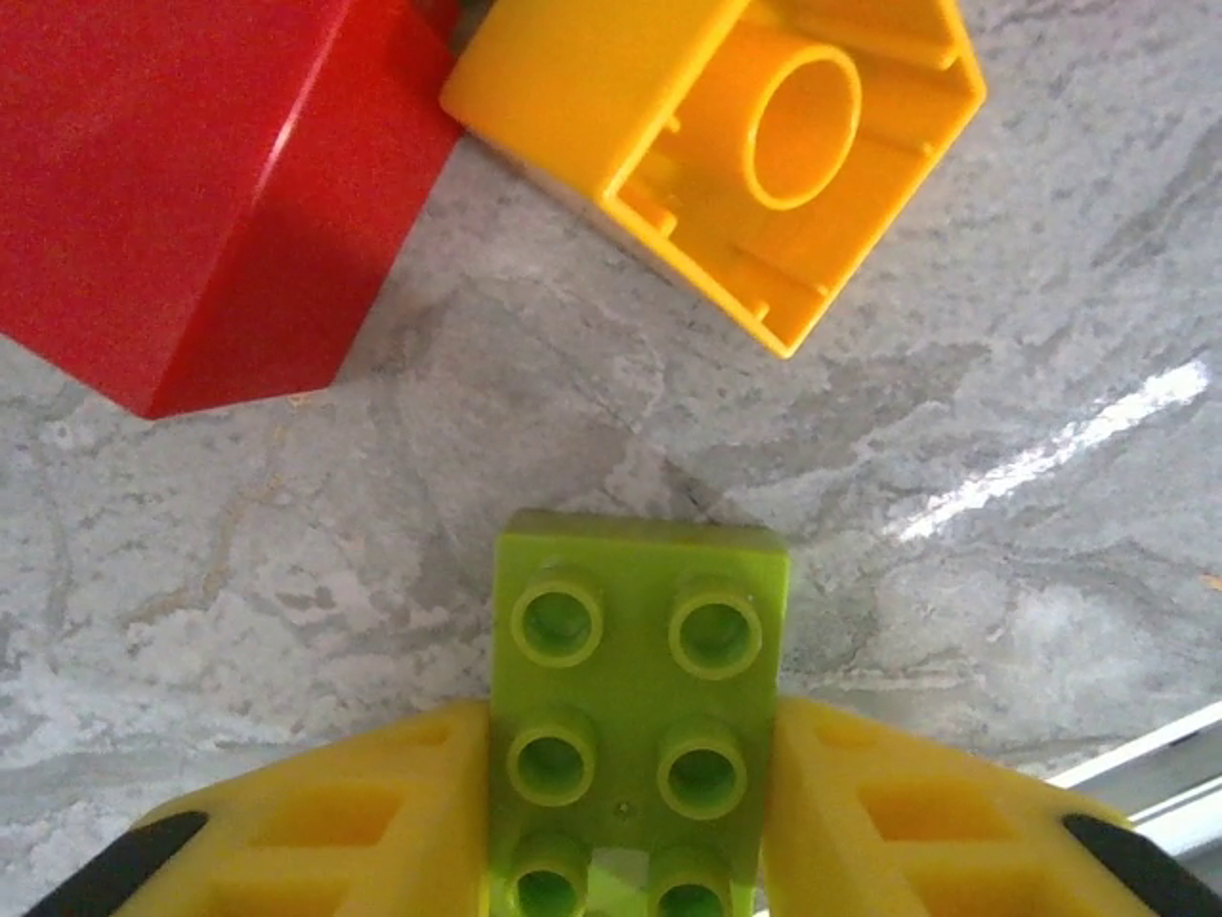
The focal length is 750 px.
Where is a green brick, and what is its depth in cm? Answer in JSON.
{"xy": [640, 688], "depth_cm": 8.2}
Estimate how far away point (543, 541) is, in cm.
8.0
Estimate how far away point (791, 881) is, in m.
0.077
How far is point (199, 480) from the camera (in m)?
0.091
